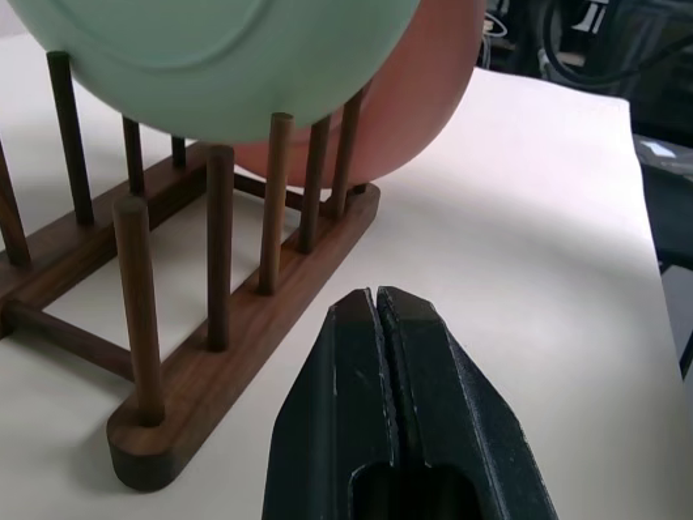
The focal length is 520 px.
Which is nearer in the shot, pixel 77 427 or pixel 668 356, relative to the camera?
pixel 77 427

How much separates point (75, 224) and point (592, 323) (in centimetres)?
25.8

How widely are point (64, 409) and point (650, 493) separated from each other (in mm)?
210

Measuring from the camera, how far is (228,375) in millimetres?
179

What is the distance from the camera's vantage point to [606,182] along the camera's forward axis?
1.386 ft

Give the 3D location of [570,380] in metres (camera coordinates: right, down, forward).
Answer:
(0.098, 0.053, 0.228)

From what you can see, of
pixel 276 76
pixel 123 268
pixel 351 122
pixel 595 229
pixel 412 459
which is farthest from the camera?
pixel 595 229

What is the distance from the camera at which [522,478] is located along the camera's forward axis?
6.1cm

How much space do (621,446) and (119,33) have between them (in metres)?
0.24

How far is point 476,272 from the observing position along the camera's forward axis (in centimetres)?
28.5

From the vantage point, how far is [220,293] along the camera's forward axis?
171 millimetres

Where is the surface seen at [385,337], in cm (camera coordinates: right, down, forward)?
(0.6, 1.2, 7.9)

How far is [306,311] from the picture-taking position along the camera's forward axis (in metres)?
0.24

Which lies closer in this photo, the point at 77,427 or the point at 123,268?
the point at 123,268

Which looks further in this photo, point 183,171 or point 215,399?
point 183,171

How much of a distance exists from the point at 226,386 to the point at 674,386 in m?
0.20

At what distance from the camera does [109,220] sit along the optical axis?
245 millimetres

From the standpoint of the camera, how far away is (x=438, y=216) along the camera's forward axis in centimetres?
32.9

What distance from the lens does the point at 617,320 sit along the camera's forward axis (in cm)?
27.2

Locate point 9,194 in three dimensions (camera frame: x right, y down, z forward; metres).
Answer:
(-0.128, -0.025, 0.190)

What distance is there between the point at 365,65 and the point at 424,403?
0.453ft

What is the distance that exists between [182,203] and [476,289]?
0.550ft

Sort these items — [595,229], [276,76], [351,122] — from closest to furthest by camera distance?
[276,76]
[351,122]
[595,229]
